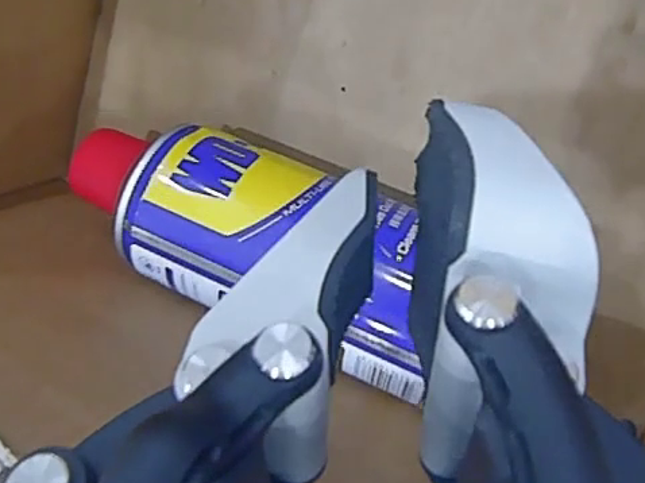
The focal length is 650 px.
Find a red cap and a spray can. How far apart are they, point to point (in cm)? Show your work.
Red cap: pixel (108, 155), depth ≈ 25.9 cm
Spray can: pixel (199, 204), depth ≈ 22.9 cm
Offset across the image ≈ 4.8 cm
Depth offset = 25.9 - 22.9 = 3.0 cm
Distance = √(offset across the image² + depth offset²) = √(4.8² + 3.0²) = 5.7 cm
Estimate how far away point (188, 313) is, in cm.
24.6
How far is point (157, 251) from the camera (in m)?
0.233
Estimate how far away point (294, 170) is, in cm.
24.1
